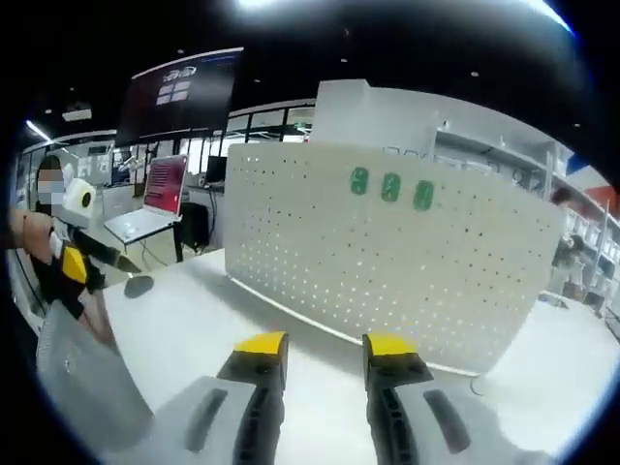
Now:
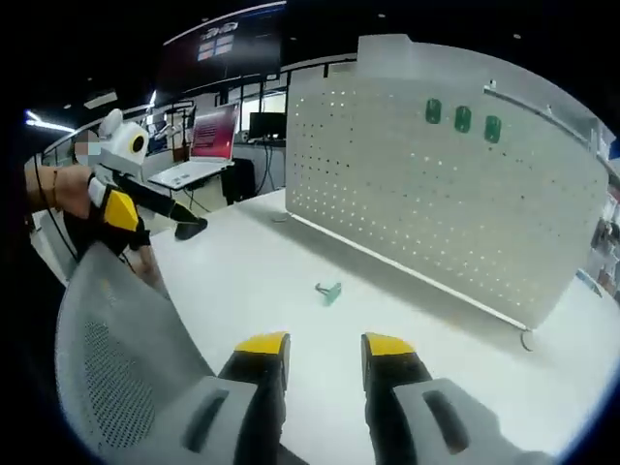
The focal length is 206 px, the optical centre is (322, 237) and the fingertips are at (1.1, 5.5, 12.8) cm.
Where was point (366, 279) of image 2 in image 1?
[299, 346]
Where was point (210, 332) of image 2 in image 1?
[161, 389]
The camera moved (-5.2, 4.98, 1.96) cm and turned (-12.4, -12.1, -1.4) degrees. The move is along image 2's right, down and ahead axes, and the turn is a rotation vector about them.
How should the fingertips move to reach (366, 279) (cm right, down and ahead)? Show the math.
In image 1: (299, 346)
Lens distortion: too large to triangulate
Depth ≈ 37.5 cm
Right of the camera ≈ 8.3 cm
Down from the camera ≈ 7.8 cm
Offset = (right, down, depth) - fingertips = (8.3, 7.8, 37.5) - (1.1, 5.5, 12.8) = (7.2, 2.3, 24.7) cm
Between the fingers? no
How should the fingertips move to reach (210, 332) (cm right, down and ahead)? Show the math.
In image 1: (161, 389)
Lens distortion: too large to triangulate
Depth ≈ 24.2 cm
Right of the camera ≈ -16.2 cm
Down from the camera ≈ 13.7 cm
Offset = (right, down, depth) - fingertips = (-16.2, 13.7, 24.2) - (1.1, 5.5, 12.8) = (-17.3, 8.2, 11.4) cm
Between the fingers? no
